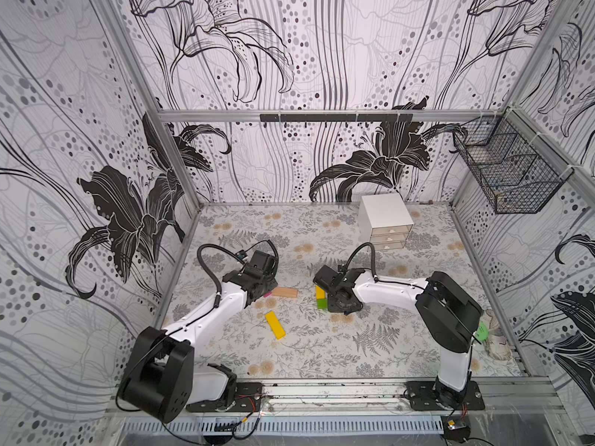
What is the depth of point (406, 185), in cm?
121.2
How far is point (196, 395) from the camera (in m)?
0.542
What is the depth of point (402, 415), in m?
0.723
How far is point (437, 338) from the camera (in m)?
0.520
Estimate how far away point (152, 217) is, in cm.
93.4
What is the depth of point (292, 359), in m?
0.820
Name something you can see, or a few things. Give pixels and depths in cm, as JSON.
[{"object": "white mini drawer cabinet", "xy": [386, 223], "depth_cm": 98.0}, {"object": "white slotted cable duct", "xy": [399, 423], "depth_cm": 71.5}]
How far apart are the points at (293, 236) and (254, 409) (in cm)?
60.8
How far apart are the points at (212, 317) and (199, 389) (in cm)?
16.4
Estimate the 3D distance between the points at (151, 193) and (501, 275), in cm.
127.4
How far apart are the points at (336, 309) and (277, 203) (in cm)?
62.4
